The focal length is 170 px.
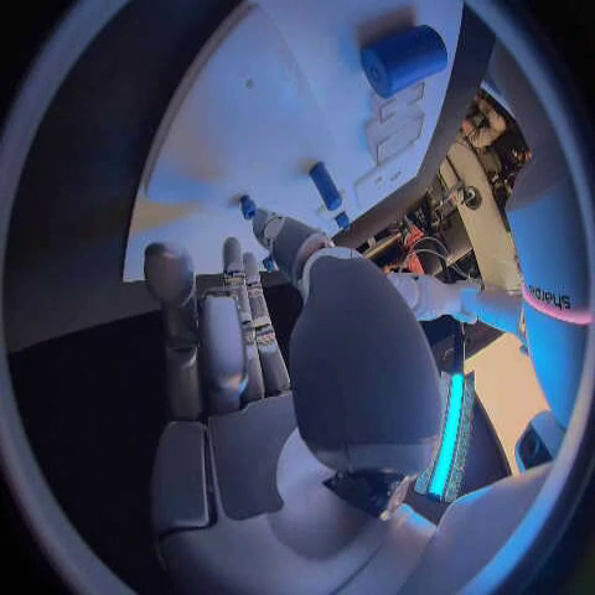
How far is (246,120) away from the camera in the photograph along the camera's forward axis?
81mm

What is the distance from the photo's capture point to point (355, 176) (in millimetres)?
204

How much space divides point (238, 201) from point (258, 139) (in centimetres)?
5.3

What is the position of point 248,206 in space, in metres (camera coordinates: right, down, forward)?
(-0.038, -0.062, 0.132)

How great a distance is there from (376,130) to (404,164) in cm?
15.1

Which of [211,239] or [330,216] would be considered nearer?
[211,239]

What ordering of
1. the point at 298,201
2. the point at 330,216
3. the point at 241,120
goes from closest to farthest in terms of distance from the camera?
the point at 241,120
the point at 298,201
the point at 330,216

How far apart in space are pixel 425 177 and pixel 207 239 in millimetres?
544

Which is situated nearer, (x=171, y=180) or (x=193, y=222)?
(x=171, y=180)

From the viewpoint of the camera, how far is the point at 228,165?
0.338 feet

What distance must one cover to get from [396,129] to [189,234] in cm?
22.8

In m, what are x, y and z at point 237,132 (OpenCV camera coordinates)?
(-0.037, -0.086, 0.085)

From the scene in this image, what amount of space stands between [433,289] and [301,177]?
0.455 metres

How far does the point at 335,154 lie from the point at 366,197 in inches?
6.33

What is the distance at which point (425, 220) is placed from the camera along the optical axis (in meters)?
0.572

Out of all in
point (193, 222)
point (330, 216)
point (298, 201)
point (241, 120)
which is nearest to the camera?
point (241, 120)

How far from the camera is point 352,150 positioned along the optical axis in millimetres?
154

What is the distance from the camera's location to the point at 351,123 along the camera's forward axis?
0.389 ft

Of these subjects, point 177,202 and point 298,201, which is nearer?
point 177,202

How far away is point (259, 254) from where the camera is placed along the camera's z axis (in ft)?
0.893

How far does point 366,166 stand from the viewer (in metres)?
0.193

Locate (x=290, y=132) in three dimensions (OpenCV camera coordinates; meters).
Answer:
(-0.002, -0.102, 0.105)

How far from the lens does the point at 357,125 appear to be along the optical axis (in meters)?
0.123
